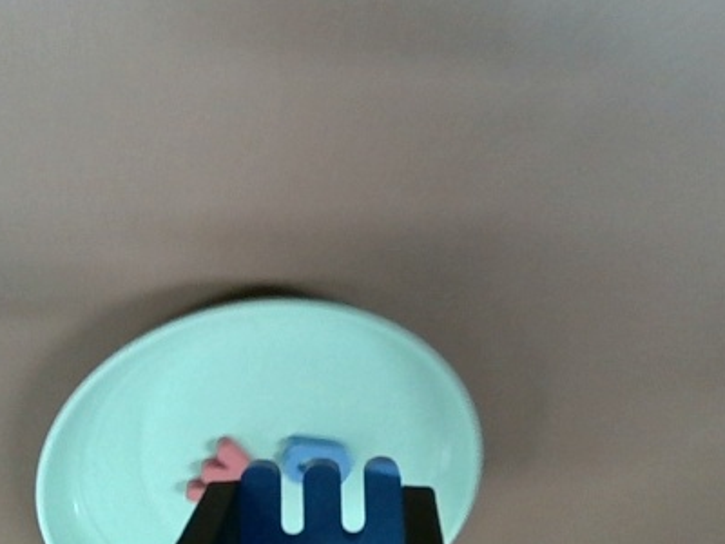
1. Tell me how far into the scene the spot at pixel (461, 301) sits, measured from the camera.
12.9 in
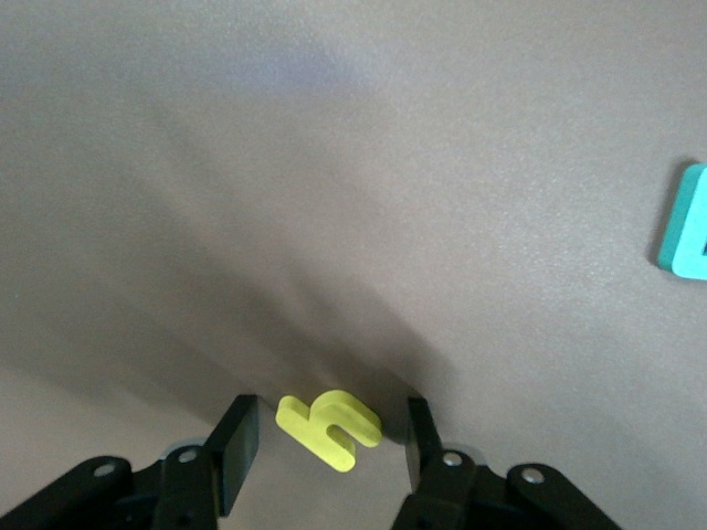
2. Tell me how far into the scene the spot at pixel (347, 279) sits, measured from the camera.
5.5 in
